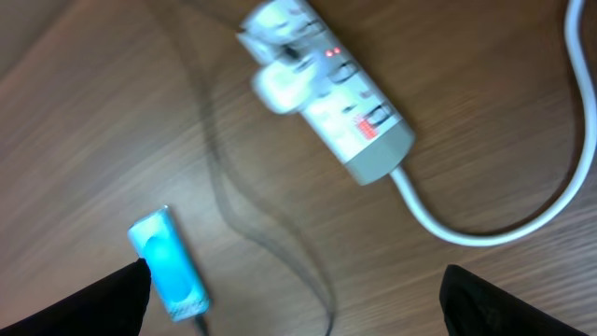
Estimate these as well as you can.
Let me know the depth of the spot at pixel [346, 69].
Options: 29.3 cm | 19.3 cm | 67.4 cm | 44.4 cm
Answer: 29.3 cm
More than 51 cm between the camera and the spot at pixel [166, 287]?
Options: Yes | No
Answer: No
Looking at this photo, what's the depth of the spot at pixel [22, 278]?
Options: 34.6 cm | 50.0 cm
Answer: 50.0 cm
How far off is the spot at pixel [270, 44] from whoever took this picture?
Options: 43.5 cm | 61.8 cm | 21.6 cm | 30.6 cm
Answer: 30.6 cm
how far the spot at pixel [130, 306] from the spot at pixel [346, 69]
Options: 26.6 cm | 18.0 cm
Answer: 26.6 cm
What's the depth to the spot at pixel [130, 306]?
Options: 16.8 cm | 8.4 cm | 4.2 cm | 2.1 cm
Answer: 8.4 cm
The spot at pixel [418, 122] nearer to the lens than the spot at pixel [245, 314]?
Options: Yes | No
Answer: Yes
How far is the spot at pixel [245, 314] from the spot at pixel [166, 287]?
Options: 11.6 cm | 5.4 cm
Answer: 11.6 cm
